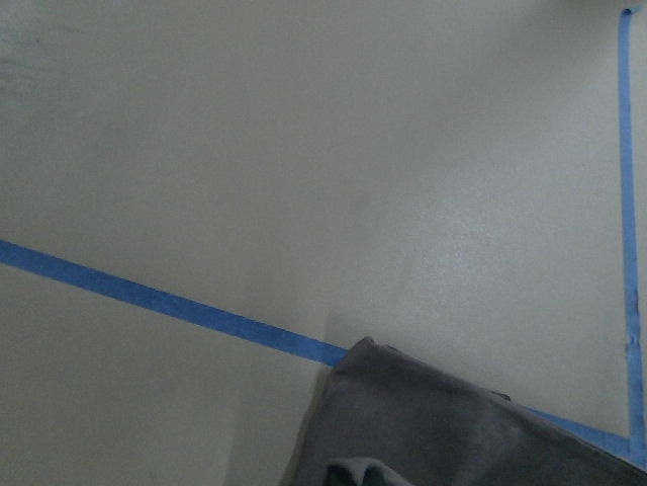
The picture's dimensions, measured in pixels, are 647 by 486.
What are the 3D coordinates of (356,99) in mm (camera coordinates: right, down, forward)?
(20, -91, 294)

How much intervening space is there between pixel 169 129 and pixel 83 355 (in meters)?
0.125

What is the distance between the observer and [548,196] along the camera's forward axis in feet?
0.983

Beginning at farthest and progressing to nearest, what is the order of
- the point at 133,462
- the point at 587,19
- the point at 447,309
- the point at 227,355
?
the point at 587,19
the point at 447,309
the point at 227,355
the point at 133,462

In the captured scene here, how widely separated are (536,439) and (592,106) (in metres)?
0.243

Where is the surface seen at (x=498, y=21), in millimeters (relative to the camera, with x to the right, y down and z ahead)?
(131, -168, 353)

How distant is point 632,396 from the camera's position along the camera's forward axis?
0.260m

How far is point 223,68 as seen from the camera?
0.922 feet

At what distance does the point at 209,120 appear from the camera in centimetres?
26.6

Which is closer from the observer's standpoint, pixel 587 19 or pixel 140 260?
pixel 140 260

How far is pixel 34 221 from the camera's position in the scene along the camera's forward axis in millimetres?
225

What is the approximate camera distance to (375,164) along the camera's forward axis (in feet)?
0.916

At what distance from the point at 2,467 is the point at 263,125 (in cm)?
20.3

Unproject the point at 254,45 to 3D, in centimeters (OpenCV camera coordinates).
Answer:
(-4.3, -12.5, 29.2)

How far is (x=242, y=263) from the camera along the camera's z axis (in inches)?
9.38

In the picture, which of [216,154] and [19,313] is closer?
[19,313]

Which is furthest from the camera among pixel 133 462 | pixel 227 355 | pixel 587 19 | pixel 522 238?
pixel 587 19

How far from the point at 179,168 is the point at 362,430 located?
0.530 feet

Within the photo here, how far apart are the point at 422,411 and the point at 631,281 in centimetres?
16.7

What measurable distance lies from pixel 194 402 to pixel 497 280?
0.571 feet

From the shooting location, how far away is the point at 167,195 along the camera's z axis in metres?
0.244

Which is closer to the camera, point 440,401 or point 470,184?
point 440,401

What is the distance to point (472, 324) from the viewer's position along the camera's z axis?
25.4cm
